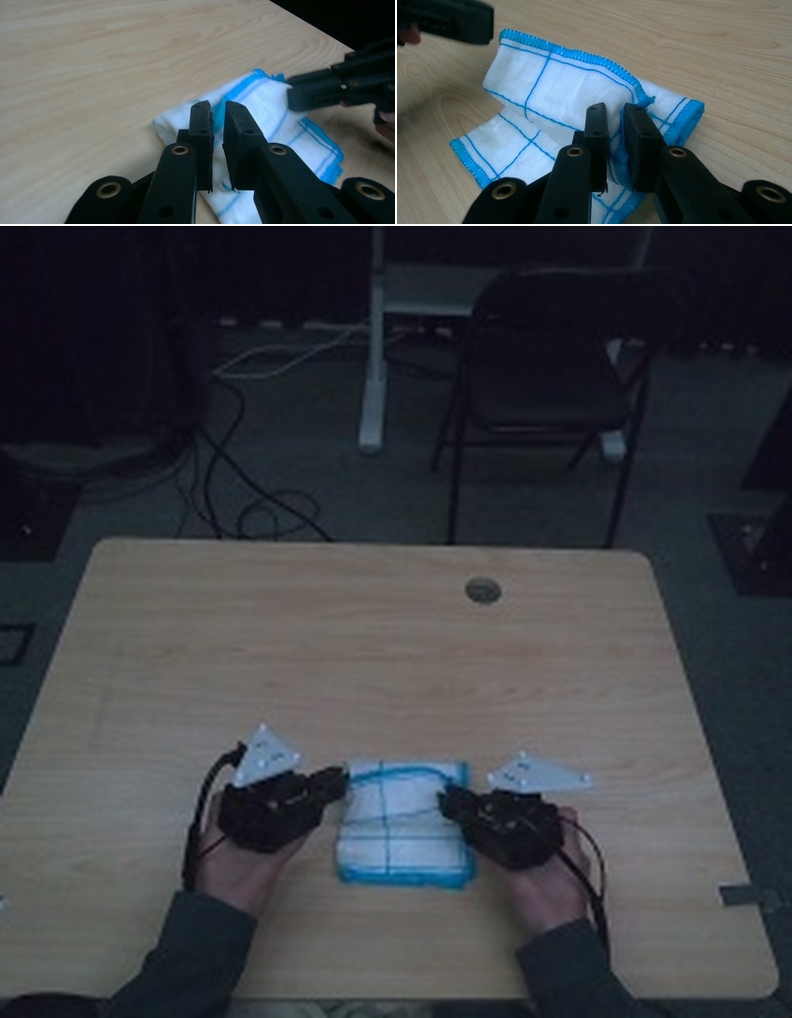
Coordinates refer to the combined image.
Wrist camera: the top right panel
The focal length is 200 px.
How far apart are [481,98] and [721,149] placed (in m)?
0.216

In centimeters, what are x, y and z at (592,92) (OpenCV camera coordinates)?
(-0.1, -0.9, 10.1)

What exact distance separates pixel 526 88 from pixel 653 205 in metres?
0.102

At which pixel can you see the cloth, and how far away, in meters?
(556, 88), 0.113 meters

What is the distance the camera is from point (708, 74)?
0.559ft

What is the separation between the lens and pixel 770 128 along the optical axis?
133 millimetres

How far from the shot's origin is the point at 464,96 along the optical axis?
0.215 metres

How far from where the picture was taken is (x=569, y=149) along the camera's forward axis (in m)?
0.072

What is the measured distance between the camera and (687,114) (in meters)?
0.118

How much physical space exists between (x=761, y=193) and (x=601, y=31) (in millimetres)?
226

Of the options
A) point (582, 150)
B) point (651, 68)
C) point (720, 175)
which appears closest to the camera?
point (582, 150)

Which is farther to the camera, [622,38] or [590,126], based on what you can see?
[622,38]

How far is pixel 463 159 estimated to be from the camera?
0.151 m

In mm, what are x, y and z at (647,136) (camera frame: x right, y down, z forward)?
(19, 9, 73)

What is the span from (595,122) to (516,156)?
96 millimetres

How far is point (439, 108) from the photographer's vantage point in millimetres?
211

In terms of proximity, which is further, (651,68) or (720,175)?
(651,68)

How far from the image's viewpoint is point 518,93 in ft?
0.412
